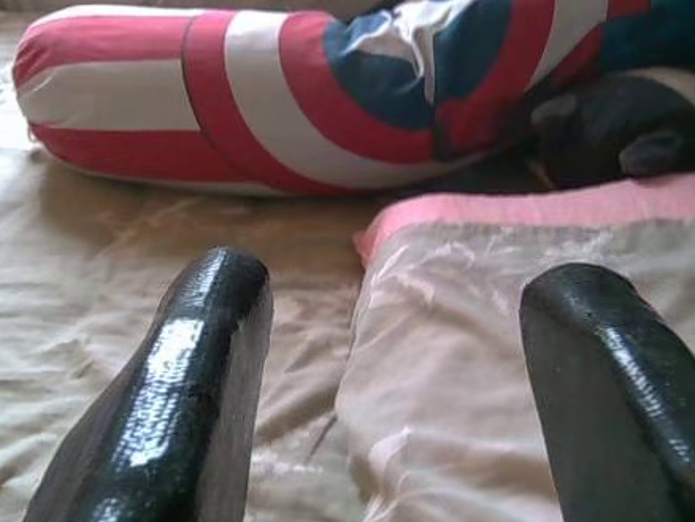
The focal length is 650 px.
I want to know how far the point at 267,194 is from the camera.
Roughly 76.2 centimeters from the viewpoint.
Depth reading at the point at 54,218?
73.4 centimeters or so.
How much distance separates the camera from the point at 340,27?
The point at 340,27 sits about 70.1 centimeters away.
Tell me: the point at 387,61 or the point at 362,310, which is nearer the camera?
That would be the point at 362,310.
